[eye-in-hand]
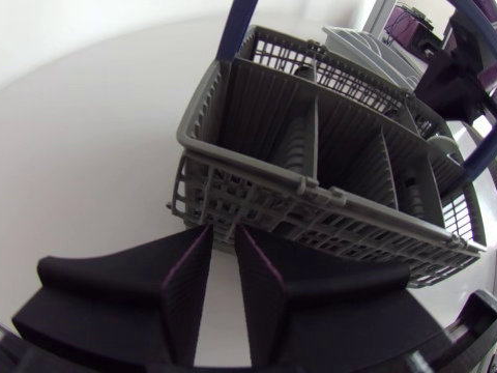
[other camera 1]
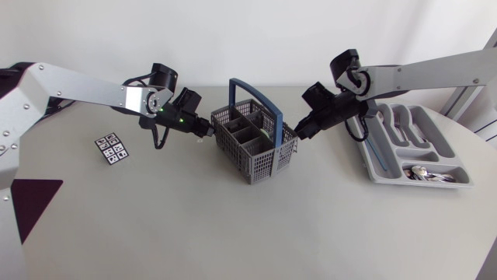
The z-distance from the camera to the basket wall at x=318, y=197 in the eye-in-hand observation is 3.3 inches.
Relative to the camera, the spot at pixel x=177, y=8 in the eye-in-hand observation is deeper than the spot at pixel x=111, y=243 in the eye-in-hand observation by 8.7 inches.
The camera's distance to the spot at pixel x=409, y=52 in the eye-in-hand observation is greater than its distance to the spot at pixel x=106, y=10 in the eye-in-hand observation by 24.4 inches.
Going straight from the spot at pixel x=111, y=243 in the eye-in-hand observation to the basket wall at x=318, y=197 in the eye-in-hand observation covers 6.3 inches.
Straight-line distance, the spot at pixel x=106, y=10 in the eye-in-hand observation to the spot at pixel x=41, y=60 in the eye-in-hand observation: 5.9 inches.
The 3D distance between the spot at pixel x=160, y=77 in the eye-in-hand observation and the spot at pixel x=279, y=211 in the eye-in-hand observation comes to 10.6 inches.
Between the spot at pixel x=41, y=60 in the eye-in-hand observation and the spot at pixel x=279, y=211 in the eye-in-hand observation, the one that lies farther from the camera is the spot at pixel x=41, y=60 in the eye-in-hand observation.
